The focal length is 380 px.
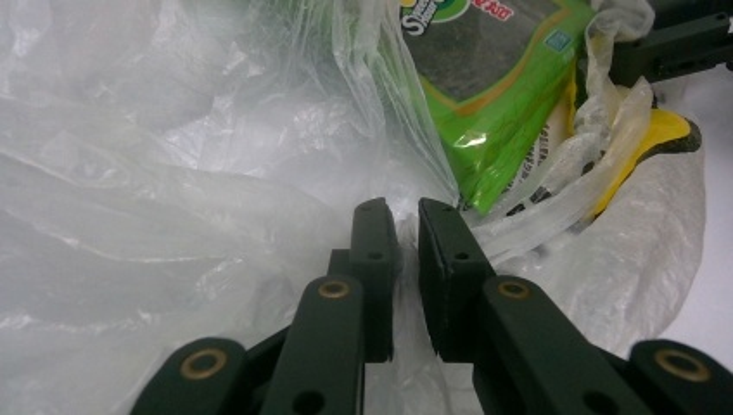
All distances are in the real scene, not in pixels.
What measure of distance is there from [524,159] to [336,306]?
0.247 ft

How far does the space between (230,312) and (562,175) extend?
10.3 cm

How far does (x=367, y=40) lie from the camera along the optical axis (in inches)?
4.46

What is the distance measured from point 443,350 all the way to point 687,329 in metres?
0.109

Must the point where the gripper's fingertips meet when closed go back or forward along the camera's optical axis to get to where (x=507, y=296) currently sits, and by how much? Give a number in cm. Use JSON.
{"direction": "back", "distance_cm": 4.9}

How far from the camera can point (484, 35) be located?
0.128 m

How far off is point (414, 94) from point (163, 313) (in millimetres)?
93

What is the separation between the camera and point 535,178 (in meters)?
0.108

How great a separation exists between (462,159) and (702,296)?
124 millimetres

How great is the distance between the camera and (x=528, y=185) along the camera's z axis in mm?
106

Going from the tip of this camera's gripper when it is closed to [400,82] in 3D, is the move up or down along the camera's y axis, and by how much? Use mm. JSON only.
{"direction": "up", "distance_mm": 43}

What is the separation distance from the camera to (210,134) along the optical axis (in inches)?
5.34

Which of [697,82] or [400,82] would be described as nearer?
[400,82]

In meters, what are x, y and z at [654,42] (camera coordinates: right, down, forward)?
(0.113, -0.065, 0.146)

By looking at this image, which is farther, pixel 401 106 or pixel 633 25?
pixel 633 25

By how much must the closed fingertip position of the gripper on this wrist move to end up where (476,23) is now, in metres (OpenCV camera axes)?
(0.030, -0.074, 0.020)

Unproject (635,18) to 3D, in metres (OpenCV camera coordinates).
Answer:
(0.106, -0.075, 0.147)

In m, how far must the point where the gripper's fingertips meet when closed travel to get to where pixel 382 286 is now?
0.042

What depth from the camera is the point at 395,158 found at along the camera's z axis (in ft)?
0.362

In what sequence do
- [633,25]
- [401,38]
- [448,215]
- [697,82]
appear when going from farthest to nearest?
[697,82] > [633,25] > [401,38] > [448,215]

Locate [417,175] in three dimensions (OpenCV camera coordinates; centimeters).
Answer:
(1.4, -0.9, 10.6)

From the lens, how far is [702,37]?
0.478 feet

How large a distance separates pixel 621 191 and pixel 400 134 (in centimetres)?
7.2

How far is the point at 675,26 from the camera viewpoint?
0.497 ft

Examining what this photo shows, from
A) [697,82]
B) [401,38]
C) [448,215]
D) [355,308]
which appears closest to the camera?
[355,308]

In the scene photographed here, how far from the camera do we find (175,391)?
50mm
